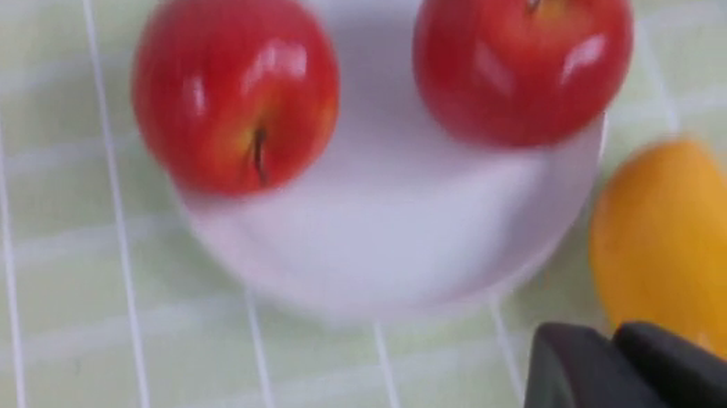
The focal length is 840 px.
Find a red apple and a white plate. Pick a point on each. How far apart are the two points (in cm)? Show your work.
Red apple: pixel (525, 35), depth ≈ 29.2 cm
White plate: pixel (408, 222), depth ≈ 34.9 cm
Difference across the image ≈ 7.2 cm
Depth difference = 34.9 - 29.2 = 5.7 cm
Straight-line distance = √(difference across the image² + depth difference²) = √(7.2² + 5.7²) = 9.2 cm
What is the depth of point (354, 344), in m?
0.34
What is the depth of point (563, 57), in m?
0.29
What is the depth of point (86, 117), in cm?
37.6
